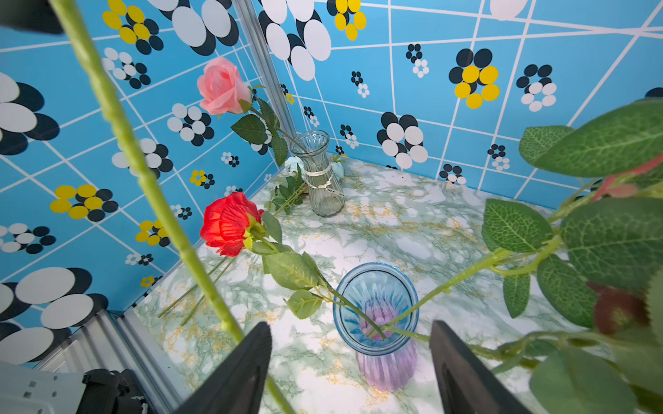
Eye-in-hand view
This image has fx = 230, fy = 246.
[request] Right or left: which way to slide the gripper toward the red rose at pixel (226,223)?
[reply] I'm going with left.
[request] In the direction the gripper is pointing, how far off is the red rose at pixel (226,223) (cm)?
[reply] 16.9 cm or so.
